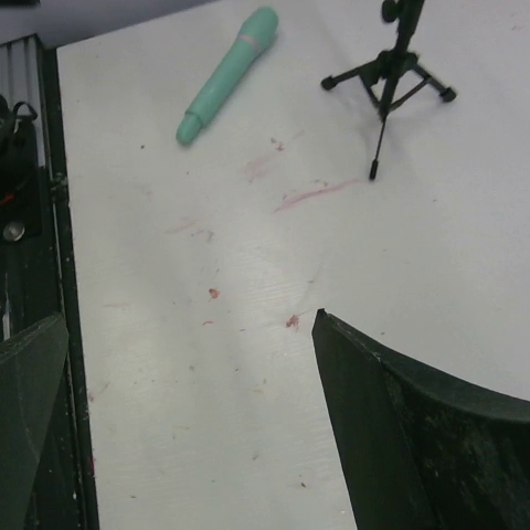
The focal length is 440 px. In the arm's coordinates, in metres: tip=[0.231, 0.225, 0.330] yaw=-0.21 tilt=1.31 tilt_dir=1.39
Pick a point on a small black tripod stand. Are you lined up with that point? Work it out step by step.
Small black tripod stand: at (396, 61)
Where the gripper would land, going straight down: (244, 420)
Gap right in the image ≈ 0.186 m
Gap up in the image ≈ 0.345 m
Image right, in the arm's axes = (cos(yaw), sin(yaw)) = (cos(-0.21), sin(-0.21)) = (0.978, -0.208)
Image up, in the arm's axes = (-sin(yaw), cos(yaw)) = (0.208, 0.978)
Move = gap right × image right + gap up × image up = 0.186 × (0.978, -0.208) + 0.345 × (0.208, 0.978) = (0.254, 0.299) m
Target = tip + move = (0.231, 0.225) + (0.254, 0.299) = (0.485, 0.524) m
Length of the move = √(0.254² + 0.299²) = 0.392 m
Lined up (within 0.02 m)? 0.392 ≥ 0.02, so no
